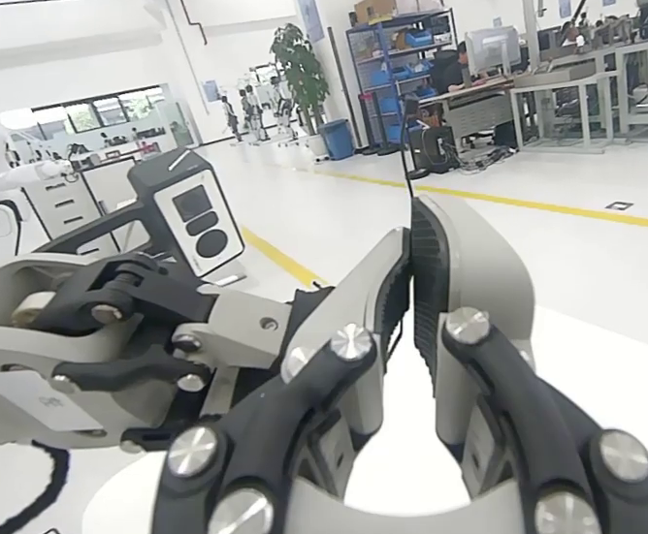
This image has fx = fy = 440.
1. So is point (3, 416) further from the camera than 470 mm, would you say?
No.
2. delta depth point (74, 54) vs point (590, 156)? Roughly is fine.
Just about 3714 mm.
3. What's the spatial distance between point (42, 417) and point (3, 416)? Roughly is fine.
approx 12 mm
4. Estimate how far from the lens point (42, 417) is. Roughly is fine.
That's 192 mm.
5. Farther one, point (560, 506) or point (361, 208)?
Probably point (361, 208).
